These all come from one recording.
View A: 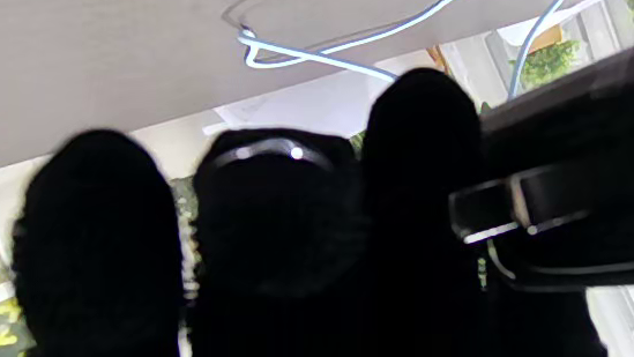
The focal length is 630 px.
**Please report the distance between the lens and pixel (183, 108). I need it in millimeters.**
479

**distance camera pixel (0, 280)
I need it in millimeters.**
476

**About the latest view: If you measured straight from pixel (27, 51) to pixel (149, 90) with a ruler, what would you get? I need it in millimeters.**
141

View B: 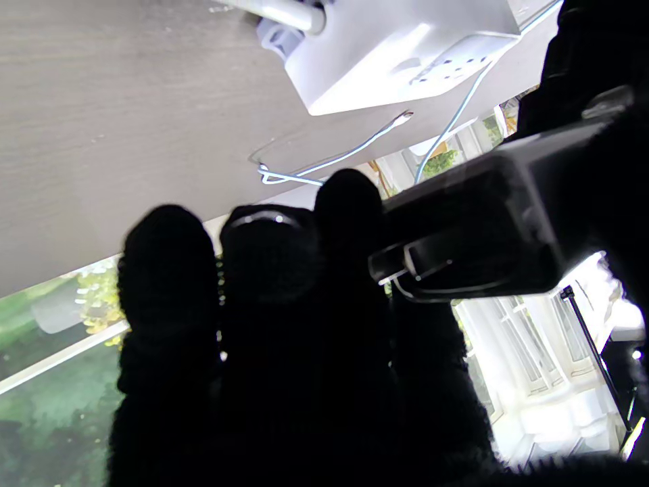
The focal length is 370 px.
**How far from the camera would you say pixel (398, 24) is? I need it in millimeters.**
104

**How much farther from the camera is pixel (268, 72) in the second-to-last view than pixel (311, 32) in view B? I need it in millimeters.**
353

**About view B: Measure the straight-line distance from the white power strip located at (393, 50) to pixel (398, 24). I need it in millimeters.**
12

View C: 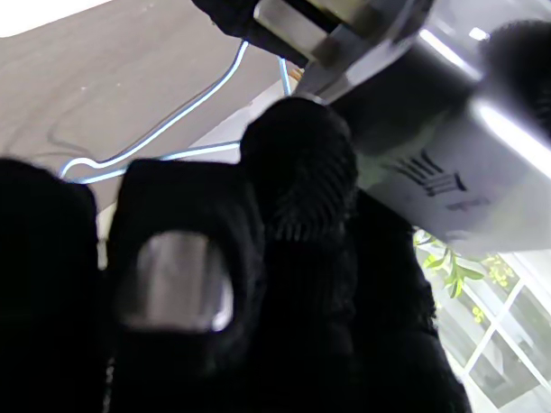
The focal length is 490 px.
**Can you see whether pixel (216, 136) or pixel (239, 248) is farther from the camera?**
pixel (216, 136)

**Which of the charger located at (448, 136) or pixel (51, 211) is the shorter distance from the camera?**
pixel (51, 211)

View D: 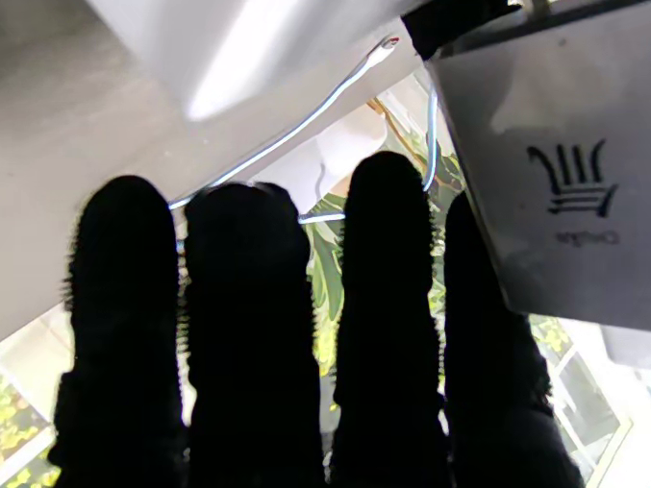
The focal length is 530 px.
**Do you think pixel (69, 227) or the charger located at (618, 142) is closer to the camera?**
charger located at (618, 142)

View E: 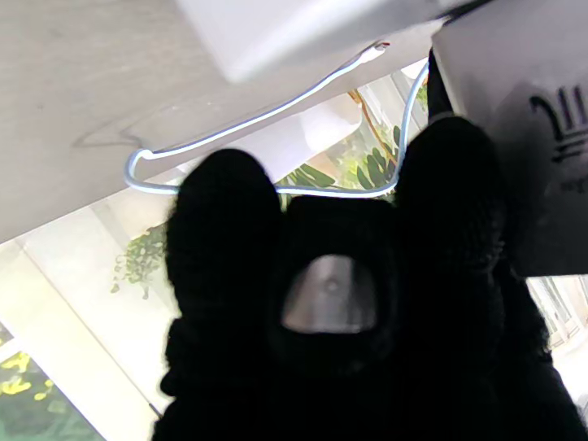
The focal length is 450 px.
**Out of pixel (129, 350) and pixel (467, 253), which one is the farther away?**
pixel (129, 350)

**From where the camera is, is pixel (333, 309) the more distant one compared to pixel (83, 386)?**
no

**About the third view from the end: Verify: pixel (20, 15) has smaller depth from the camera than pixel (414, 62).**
no

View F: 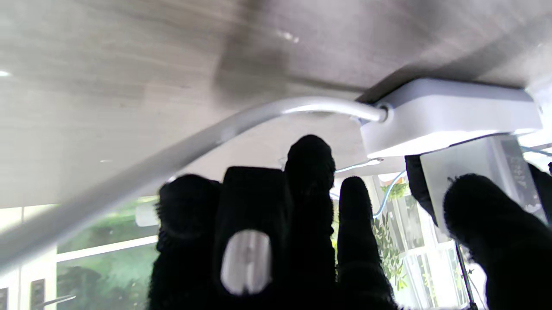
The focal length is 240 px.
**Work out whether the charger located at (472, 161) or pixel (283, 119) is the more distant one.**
charger located at (472, 161)

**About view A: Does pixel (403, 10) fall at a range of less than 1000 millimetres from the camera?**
yes

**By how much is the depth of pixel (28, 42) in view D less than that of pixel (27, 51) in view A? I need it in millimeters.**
154

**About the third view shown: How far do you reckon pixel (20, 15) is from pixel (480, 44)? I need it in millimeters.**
102

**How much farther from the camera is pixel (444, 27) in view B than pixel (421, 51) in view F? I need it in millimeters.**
28

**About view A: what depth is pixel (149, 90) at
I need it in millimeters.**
372

